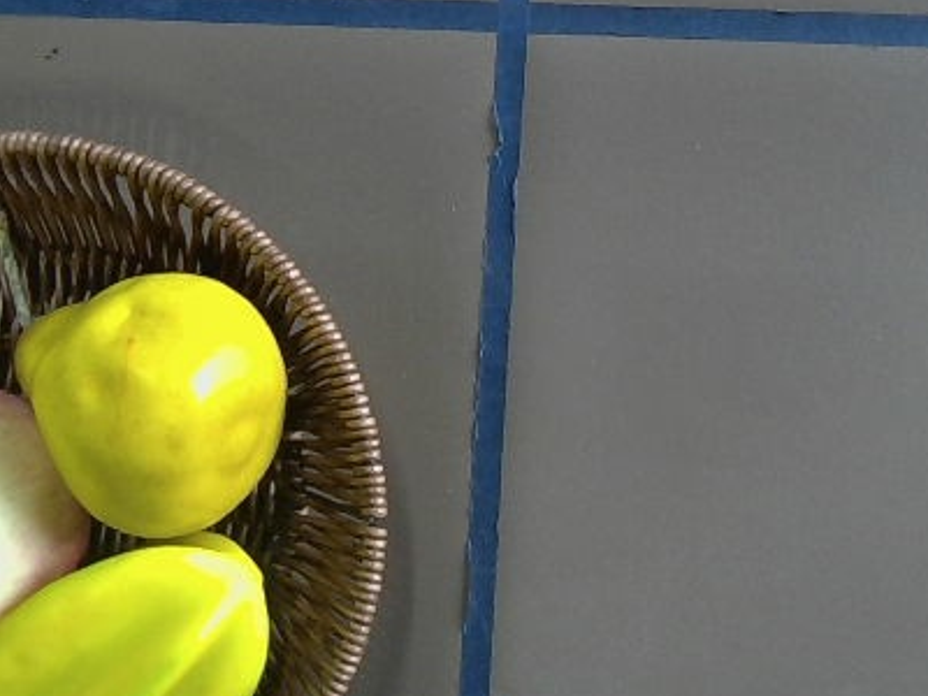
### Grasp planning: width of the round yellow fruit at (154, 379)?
Roughly 66 mm.

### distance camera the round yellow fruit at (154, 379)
It's about 286 mm away.

